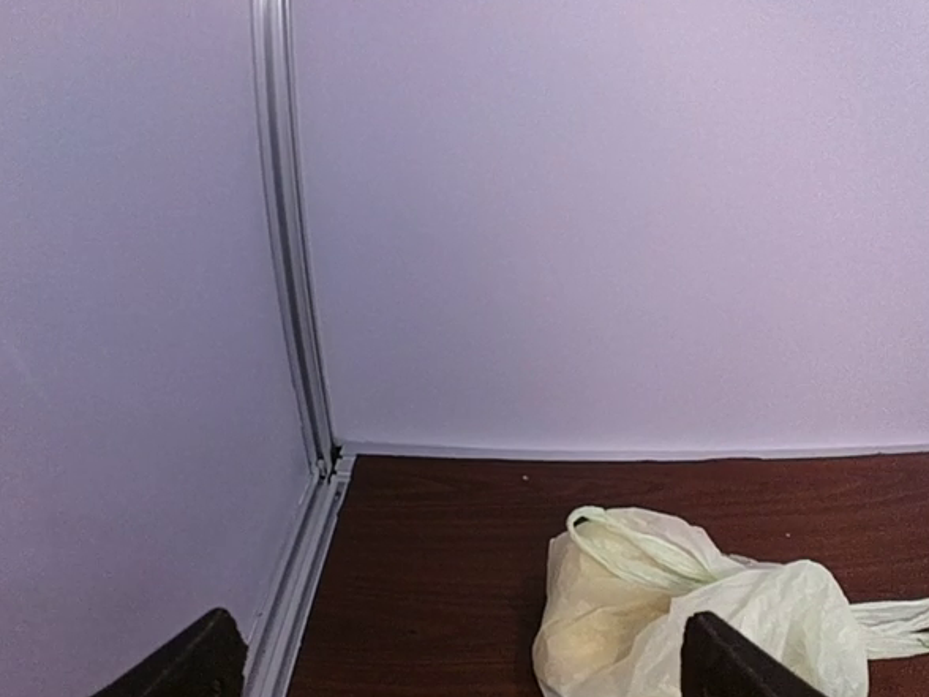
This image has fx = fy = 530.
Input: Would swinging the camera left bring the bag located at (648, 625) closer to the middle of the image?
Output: no
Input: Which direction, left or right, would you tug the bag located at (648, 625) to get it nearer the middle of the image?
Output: left
